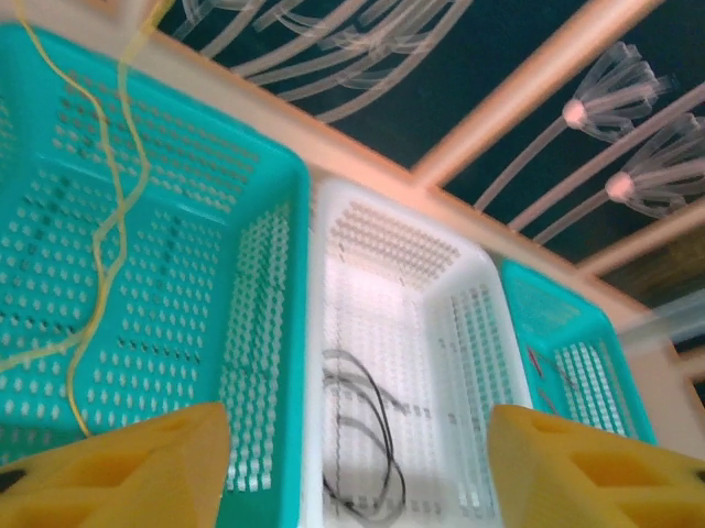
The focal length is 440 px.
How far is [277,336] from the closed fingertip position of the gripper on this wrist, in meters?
0.25

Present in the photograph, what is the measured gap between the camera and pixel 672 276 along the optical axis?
714 millimetres

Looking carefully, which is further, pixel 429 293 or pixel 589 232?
pixel 589 232

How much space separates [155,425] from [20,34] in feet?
1.21

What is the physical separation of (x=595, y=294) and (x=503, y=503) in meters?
0.78

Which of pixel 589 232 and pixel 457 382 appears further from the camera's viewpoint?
pixel 589 232

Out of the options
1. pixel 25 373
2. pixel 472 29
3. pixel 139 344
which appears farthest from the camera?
pixel 472 29

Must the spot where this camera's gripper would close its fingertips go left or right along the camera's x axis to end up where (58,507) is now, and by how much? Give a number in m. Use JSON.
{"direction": "left", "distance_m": 0.041}

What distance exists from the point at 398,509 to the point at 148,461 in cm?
41.1

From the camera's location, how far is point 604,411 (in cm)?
62.6

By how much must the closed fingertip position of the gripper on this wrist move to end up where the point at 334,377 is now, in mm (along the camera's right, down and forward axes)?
(-18, 81, 356)

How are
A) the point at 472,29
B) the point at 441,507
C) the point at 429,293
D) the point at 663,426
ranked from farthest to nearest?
the point at 663,426, the point at 429,293, the point at 441,507, the point at 472,29

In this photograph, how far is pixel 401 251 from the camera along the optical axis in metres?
0.53

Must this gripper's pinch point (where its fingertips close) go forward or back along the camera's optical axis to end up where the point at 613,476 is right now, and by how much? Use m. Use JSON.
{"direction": "back", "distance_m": 0.022}

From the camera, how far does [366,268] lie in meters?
0.55

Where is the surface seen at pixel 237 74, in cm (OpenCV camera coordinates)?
(-11.2, -19.0, 42.8)

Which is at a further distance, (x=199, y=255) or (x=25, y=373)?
(x=199, y=255)

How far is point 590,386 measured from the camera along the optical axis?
2.147 feet

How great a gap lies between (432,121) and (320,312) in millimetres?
257

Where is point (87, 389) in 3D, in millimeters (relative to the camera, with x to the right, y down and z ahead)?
(-195, 92, 320)

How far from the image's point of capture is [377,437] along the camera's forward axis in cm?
44.5

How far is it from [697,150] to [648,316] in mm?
422

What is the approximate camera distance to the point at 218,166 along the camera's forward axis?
0.42m

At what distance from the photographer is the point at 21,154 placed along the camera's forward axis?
14.27 inches

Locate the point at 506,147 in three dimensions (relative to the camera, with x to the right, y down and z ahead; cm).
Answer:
(18.0, -13.7, 50.1)

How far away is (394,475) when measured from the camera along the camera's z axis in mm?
434

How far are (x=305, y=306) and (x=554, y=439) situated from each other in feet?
0.92
